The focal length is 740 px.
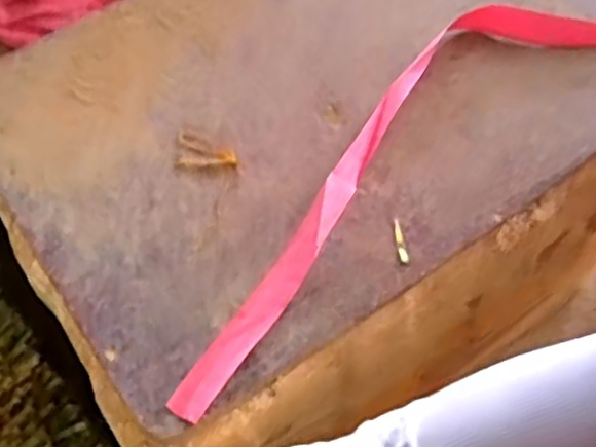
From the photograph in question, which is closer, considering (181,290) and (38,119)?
(181,290)

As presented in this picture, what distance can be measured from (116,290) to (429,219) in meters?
0.189

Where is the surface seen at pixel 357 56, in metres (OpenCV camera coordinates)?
(0.042, -0.115, 0.503)

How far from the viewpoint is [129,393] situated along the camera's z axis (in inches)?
16.25

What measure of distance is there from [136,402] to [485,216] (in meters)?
0.231

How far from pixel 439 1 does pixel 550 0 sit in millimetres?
80

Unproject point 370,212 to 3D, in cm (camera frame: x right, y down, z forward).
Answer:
(4.6, -0.7, 45.0)

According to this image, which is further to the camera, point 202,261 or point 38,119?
point 38,119

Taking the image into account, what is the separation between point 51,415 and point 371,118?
31.1 centimetres

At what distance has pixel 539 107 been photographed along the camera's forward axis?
0.479 m

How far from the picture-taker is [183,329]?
0.426 m

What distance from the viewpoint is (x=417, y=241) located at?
439 millimetres

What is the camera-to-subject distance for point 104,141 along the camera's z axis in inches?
18.84

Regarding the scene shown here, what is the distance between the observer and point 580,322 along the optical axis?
77.4cm

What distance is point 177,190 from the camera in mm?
463

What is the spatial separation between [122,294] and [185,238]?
48 millimetres

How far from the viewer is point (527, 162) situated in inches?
18.05

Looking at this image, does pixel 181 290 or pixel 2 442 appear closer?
pixel 181 290

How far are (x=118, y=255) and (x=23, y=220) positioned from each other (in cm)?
6.5

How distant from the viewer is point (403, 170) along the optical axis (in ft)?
1.507

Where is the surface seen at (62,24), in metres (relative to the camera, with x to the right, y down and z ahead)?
(-0.166, -0.142, 0.541)
